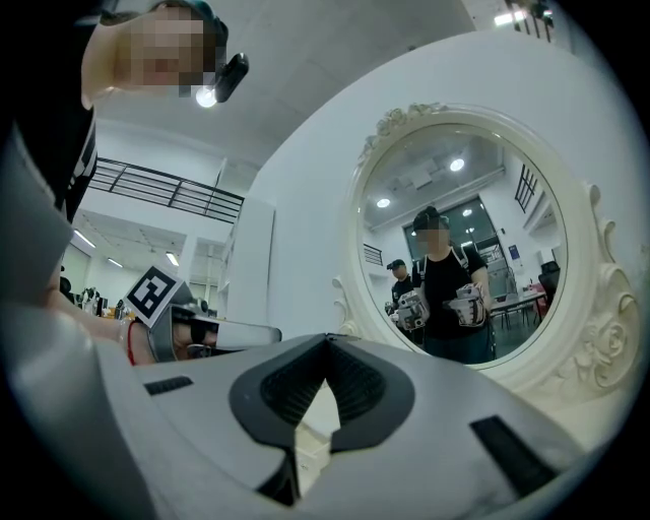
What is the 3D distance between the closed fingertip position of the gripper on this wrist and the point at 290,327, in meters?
0.661

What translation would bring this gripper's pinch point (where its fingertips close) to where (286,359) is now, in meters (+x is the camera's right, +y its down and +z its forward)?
(-0.014, 0.004, -0.033)

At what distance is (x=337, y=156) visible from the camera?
2.204ft

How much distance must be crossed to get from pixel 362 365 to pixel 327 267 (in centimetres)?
50.2

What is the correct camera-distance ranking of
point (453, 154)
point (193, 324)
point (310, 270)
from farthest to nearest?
point (310, 270) → point (453, 154) → point (193, 324)

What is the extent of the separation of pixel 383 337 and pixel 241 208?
46.79 inches

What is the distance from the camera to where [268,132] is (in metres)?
3.731

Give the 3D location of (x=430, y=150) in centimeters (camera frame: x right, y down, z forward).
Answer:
(28.5, -28.6, 32.2)

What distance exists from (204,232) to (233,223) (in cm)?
64.4

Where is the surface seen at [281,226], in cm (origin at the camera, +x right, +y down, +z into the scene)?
(-29.7, -19.3, 100.8)

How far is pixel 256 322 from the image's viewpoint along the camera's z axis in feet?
2.795

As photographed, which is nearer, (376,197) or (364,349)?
(364,349)

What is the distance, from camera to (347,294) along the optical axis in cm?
38.2

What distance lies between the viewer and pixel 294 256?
789 millimetres

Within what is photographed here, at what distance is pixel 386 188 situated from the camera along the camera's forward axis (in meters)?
0.417

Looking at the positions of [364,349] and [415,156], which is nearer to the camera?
[364,349]

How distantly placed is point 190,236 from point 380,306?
132.52 inches

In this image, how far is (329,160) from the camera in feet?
2.365

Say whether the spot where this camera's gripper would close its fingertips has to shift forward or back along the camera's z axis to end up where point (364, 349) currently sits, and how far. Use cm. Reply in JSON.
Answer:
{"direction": "back", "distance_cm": 2.2}

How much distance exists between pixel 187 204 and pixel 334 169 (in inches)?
138.65

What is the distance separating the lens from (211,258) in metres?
3.366

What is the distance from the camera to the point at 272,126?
3.598 metres

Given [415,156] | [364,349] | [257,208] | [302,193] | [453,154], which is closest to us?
[364,349]

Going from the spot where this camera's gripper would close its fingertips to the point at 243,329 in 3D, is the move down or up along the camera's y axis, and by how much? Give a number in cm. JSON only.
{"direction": "down", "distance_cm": 3.1}

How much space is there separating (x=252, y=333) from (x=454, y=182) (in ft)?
1.591

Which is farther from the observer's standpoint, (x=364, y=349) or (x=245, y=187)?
(x=245, y=187)

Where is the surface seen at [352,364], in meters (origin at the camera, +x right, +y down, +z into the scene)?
(0.015, 0.062, 0.076)
